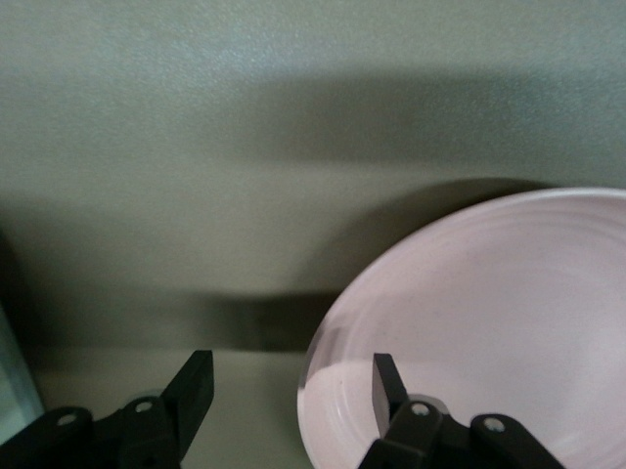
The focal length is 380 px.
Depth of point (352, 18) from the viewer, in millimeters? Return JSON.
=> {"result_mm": 132}
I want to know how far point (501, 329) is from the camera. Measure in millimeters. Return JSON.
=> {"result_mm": 172}
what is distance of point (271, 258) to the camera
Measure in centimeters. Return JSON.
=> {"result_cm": 16.6}
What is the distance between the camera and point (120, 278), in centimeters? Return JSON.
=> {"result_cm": 17.2}
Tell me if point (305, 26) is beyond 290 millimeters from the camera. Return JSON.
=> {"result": false}
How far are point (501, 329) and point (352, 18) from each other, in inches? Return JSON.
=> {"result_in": 5.7}
